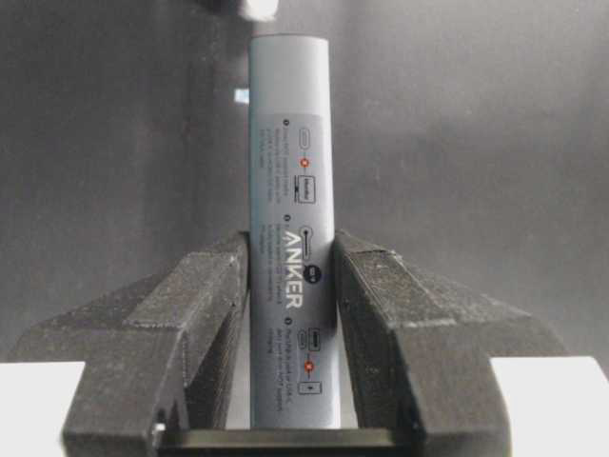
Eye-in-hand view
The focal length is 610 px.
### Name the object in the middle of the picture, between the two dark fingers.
A long, narrow grey Anker package

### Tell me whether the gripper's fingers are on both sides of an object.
Yes, they are.

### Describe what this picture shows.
A gripper with two dark fingers is positioned around a long, narrow grey Anker-branded package above a dark surface.

### What is the depth value of the point at 122,88? Tell me briefly.
The depth of the point at 122,88 is 242 mm.

